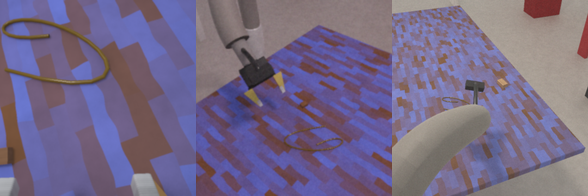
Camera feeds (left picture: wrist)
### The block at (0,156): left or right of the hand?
Left.

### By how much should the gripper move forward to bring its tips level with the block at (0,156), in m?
0.063m.

